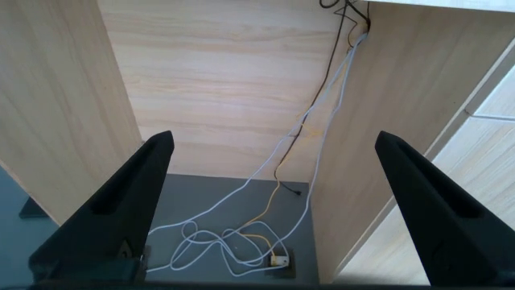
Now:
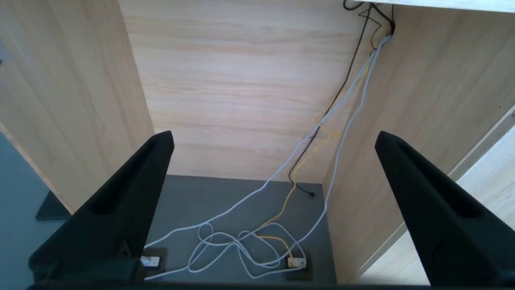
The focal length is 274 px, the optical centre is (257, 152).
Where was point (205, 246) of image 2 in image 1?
[188, 244]
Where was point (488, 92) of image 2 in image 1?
[446, 87]
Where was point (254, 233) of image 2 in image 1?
[238, 231]
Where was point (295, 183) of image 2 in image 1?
[279, 181]
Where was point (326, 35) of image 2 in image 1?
[304, 33]
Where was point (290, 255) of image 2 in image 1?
[272, 253]
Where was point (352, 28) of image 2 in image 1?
[328, 26]
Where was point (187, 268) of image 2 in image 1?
[170, 266]
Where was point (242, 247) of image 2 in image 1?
[225, 245]
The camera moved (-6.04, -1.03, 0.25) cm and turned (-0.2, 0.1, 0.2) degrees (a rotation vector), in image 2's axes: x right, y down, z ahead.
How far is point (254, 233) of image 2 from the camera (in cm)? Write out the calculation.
In image 1: (238, 231)
Lens distortion: small
Without the rotation = (238, 231) rotated by (0.2, -0.1, -0.2) degrees = (238, 230)
Disparity in x = 238 - 254 = -16 px
Pixels from centre = 238 - 257 = -19 px
Depth = (focal length * move right - pixels from centre * move ahead) / disparity = (274 * (-6.04) - (-19) * 0.25) / (-16) = (-1654.96 - (-4.75)) / (-16) = -1650.21 / (-16) = 103.1 cm
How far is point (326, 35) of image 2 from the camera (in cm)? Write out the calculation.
In image 1: (304, 33)
Lens distortion: small
Without the rotation = (304, 33) rotated by (0.2, -0.1, -0.2) degrees = (303, 32)
Disparity in x = 303 - 326 = -23 px
Pixels from centre = 303 - 257 = 46 px
Depth = (focal length * move right - pixels from centre * move ahead) / disparity = (274 * (-6.04) - 46 * 0.25) / (-23) = (-1654.96 - 11.5) / (-23) = -1666.46 / (-23) = 72.5 cm
